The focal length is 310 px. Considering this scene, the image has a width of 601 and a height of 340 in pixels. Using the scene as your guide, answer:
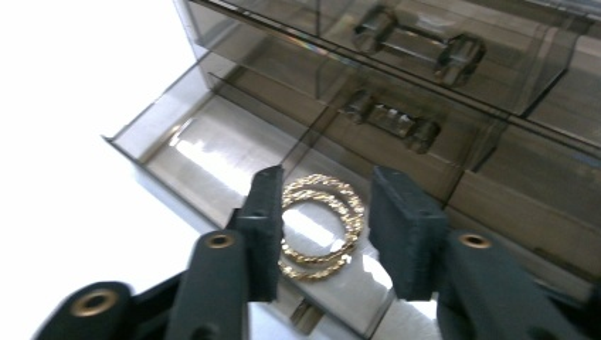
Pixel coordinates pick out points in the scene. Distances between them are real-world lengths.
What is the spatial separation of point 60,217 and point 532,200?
217mm

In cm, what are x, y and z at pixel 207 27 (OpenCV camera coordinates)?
(-4.4, -6.8, 14.7)

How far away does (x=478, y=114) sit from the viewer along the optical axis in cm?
9.6

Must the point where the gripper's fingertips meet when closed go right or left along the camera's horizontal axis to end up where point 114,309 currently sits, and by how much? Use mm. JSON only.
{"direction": "left", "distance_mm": 41}

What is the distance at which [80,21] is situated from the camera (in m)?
0.248

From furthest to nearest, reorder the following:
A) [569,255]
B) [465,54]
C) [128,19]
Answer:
[128,19] → [569,255] → [465,54]

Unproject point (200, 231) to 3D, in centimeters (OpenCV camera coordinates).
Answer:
(-5.0, 3.1, 15.5)

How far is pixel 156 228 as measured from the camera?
0.156 meters

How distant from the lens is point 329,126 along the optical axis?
173 mm

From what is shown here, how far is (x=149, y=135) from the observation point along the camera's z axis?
0.166 metres

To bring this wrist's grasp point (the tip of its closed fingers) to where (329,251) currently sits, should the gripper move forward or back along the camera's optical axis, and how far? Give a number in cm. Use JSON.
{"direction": "forward", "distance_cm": 3.2}

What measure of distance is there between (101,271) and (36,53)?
0.627ft

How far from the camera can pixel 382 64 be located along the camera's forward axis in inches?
4.05

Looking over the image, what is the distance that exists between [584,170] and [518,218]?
0.206ft

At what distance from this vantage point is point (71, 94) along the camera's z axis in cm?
20.7

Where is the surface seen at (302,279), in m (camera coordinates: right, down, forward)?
(0.001, 0.050, 0.138)

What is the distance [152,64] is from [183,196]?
11.2cm

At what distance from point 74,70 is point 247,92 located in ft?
0.438

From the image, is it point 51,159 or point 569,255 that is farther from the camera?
point 51,159

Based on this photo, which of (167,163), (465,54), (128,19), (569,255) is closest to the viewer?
(465,54)

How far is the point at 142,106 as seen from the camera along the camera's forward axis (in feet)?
0.648

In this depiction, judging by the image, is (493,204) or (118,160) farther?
(118,160)

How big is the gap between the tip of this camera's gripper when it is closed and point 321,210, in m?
0.044

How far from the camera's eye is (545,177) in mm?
99

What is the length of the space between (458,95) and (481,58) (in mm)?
16

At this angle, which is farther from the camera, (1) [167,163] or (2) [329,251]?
(1) [167,163]

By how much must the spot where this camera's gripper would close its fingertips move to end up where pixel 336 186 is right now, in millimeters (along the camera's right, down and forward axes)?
(10, 2, 48)
